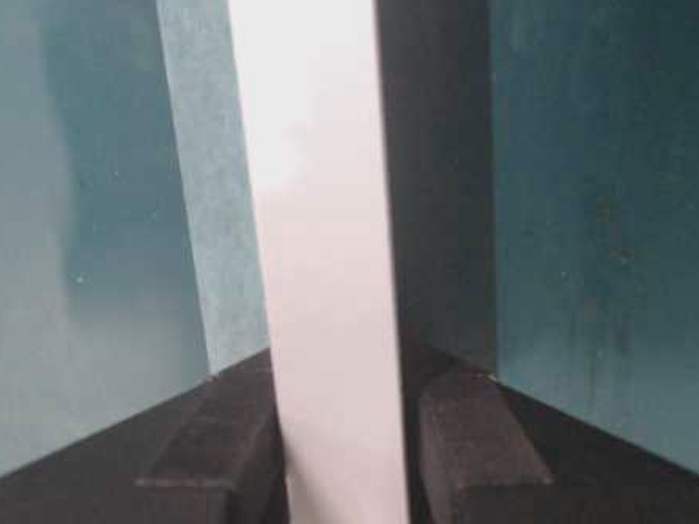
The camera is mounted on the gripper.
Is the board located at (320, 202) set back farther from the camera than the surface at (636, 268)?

No.

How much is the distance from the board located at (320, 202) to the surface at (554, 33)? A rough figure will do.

6 centimeters.

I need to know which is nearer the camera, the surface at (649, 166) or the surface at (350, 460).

The surface at (350, 460).

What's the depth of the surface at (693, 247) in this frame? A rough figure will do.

16 centimeters.

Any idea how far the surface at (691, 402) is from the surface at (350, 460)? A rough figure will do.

8 centimeters.

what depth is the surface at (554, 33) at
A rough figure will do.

15 centimeters.

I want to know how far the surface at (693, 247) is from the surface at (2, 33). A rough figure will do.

11 centimeters.

